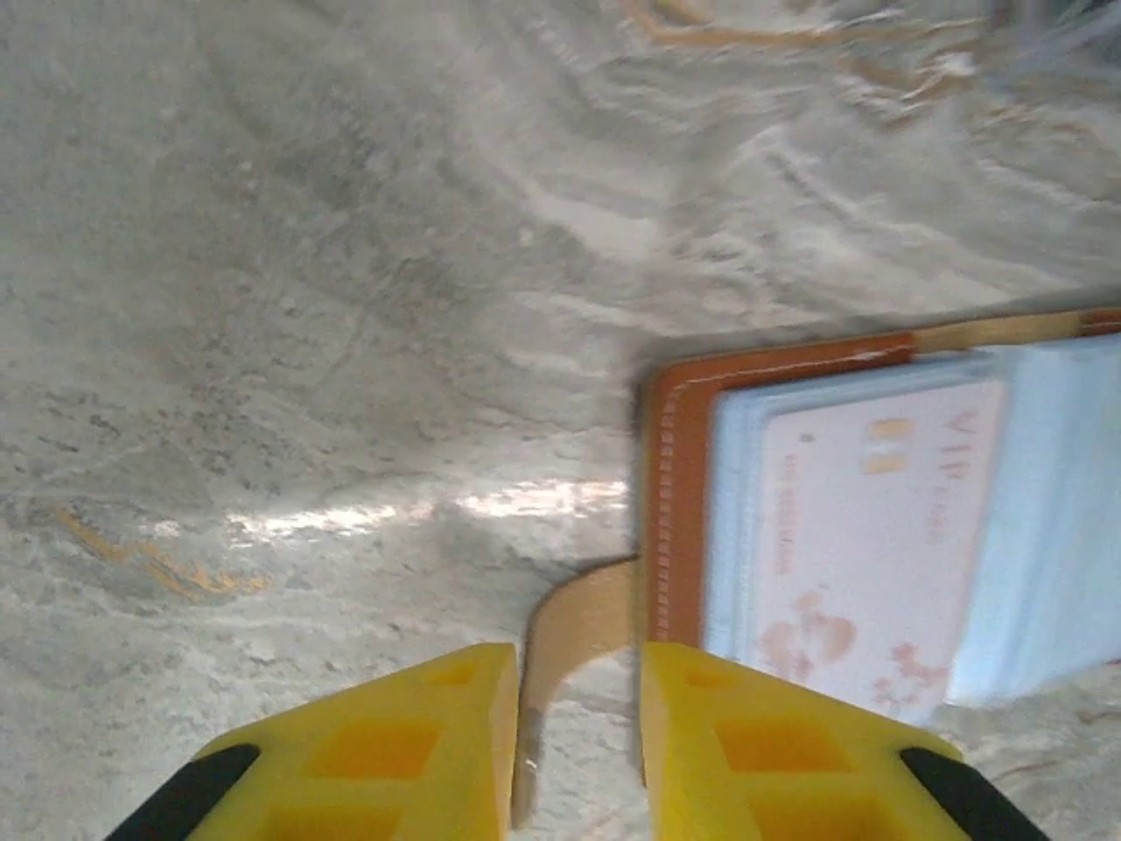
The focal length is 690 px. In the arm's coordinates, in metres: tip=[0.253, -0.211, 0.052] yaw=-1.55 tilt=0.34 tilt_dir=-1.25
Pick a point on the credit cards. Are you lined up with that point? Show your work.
Credit cards: pixel (867, 528)
Going straight down, the gripper lands at: (509, 539)
Gap right in the image ≈ 0.073 m
Gap up in the image ≈ -0.005 m
Image right, in the arm's axes = (cos(yaw), sin(yaw)) = (cos(-1.55), sin(-1.55)) = (0.021, -1.000)
Image up, in the arm's axes = (-sin(yaw), cos(yaw)) = (1.000, 0.021)
Move = gap right × image right + gap up × image up = 0.073 × (0.021, -1.000) + (-0.005) × (1.000, 0.021) = (-0.003, -0.073) m
Target = tip + move = (0.253, -0.211) + (-0.003, -0.073) = (0.250, -0.284) m
Length of the move = √((-0.003)² + (-0.073)²) = 0.073 m
Lined up (within 0.02 m)? 0.073 ≥ 0.02, so no
